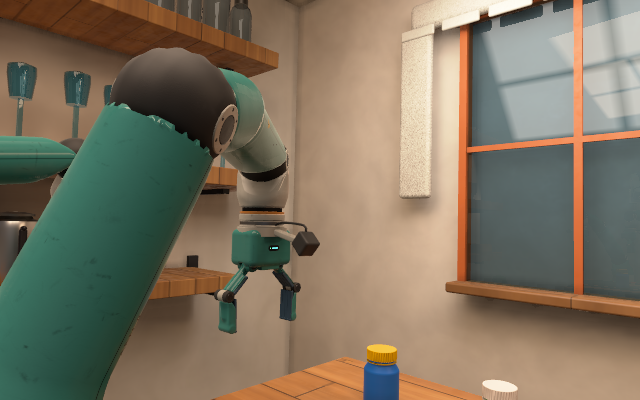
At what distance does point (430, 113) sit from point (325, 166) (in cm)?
81.4

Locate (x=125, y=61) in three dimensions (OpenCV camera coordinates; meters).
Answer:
(-0.925, -0.659, 2.113)

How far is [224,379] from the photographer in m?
2.50

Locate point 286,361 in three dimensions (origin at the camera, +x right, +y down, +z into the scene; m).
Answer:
(-0.214, 1.033, 2.842)

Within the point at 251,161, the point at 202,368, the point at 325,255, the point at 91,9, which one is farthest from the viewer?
the point at 325,255

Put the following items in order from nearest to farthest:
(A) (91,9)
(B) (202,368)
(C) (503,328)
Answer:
(A) (91,9) < (C) (503,328) < (B) (202,368)

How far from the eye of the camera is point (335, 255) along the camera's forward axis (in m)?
2.63

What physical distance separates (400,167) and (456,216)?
0.36m

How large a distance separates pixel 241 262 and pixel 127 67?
336mm

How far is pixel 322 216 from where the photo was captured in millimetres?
2723

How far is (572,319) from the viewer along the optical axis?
5.810 ft

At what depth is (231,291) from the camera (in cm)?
57.7

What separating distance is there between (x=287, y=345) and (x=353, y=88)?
5.436 ft

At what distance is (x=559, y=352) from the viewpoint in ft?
5.89

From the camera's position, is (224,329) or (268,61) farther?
(268,61)

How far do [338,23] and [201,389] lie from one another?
225.3 cm

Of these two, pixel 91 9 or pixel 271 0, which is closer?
pixel 91 9

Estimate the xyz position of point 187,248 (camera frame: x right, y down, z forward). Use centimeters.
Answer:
(-69.8, 25.5, 233.9)

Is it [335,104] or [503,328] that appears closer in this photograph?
[503,328]

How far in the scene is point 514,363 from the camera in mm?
1912

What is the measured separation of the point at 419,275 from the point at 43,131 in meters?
1.83

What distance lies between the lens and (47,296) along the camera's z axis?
0.27 m

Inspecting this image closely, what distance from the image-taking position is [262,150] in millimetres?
491
